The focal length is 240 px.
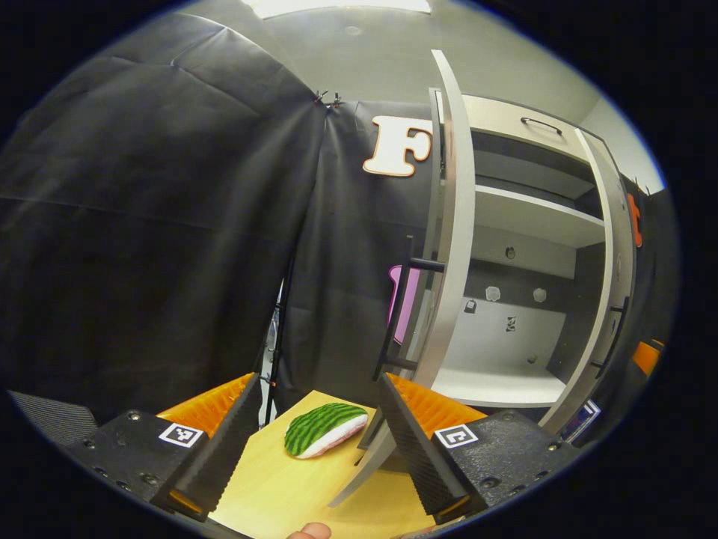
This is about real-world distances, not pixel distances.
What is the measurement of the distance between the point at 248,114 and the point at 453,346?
89.8 cm

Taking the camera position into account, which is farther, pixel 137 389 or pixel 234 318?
pixel 234 318

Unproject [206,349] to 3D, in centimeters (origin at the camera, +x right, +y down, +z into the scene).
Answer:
(-34.9, 21.5, 44.8)

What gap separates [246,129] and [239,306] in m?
0.52

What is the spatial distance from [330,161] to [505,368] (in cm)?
98.8

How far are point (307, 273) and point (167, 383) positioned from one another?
57.7 centimetres

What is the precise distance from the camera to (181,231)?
14.02 inches

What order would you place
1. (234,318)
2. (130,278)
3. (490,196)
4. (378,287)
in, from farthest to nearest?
(378,287) > (234,318) > (490,196) > (130,278)

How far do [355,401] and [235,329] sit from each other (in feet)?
1.82

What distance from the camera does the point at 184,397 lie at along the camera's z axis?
380 millimetres

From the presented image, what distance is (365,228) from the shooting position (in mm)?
790

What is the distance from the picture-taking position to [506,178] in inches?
22.95

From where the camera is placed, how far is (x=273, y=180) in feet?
1.97

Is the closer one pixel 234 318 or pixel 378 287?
pixel 234 318

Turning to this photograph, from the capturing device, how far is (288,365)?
31.08 inches

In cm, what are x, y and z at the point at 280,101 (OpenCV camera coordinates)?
(-21.2, -58.6, 52.9)

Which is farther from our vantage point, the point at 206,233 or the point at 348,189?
the point at 348,189

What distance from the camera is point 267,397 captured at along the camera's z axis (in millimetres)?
799

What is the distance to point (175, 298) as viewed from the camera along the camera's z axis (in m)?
0.36

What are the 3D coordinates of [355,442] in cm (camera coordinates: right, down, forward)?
(1.6, 55.9, 52.0)

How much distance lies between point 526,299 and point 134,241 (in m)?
0.93

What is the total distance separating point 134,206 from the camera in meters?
0.25

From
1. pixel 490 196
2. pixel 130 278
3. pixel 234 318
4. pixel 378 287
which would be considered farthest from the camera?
pixel 378 287
